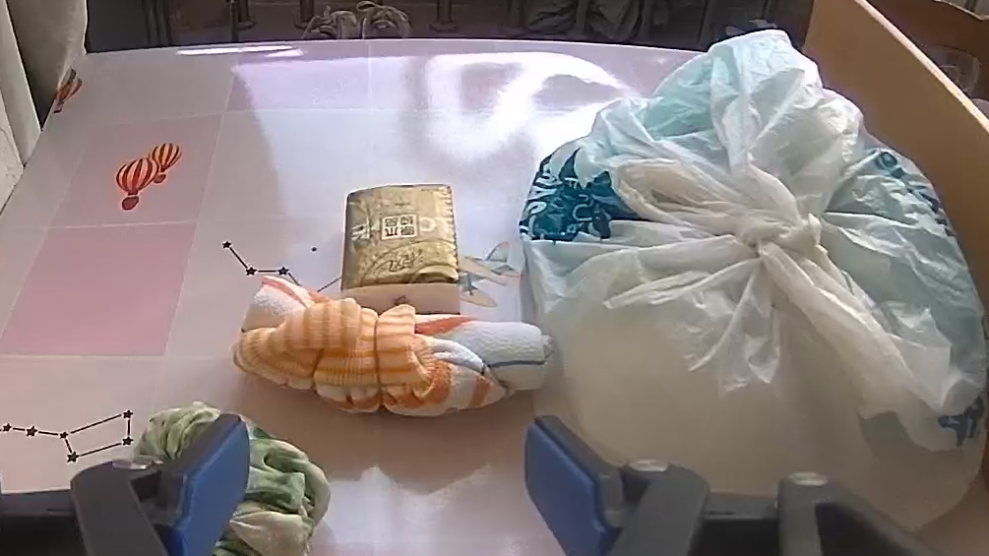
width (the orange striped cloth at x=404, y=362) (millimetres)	44
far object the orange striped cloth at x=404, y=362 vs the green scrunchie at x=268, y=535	orange striped cloth
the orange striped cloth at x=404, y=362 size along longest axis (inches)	4.8
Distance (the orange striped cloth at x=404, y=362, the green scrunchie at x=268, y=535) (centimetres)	9.0
